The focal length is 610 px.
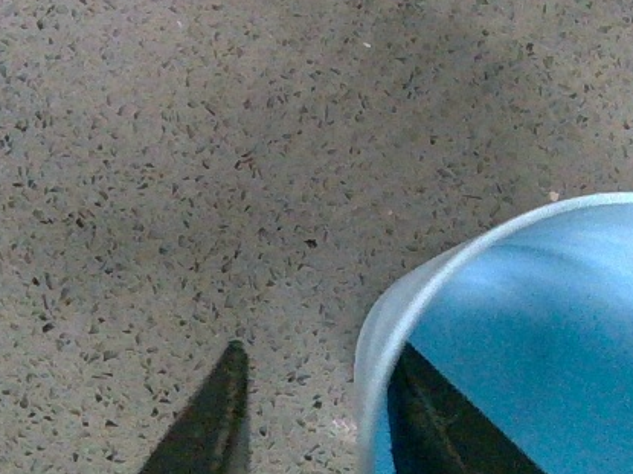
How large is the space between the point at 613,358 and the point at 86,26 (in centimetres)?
15.4

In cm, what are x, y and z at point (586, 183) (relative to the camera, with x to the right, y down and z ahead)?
(7.9, -1.6, 18.4)

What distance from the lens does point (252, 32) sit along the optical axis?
6.63 inches

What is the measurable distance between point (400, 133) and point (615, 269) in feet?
0.23

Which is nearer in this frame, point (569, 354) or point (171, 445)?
point (171, 445)

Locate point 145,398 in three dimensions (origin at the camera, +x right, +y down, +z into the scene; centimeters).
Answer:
(-4.3, 4.1, 15.2)

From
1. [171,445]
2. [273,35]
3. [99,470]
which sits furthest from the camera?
[273,35]

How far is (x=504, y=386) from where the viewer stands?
0.535 feet

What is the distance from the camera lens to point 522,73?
184mm

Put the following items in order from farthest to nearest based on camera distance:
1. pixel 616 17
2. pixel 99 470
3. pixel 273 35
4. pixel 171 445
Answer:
pixel 616 17 → pixel 273 35 → pixel 99 470 → pixel 171 445

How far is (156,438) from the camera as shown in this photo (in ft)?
0.50

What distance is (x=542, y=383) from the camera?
15.8cm

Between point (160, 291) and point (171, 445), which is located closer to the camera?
point (171, 445)

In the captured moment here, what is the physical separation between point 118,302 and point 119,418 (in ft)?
0.10

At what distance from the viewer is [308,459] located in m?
0.16

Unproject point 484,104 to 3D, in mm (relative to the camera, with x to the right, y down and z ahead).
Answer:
(49, -39, 181)

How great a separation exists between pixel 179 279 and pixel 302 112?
0.188 feet

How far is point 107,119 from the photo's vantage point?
0.16 meters

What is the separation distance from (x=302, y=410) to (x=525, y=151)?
9.8 centimetres

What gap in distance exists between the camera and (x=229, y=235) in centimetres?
16.1

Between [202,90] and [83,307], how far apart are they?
0.216 feet

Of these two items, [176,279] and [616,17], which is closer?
[176,279]

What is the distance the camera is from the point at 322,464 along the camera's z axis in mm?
159
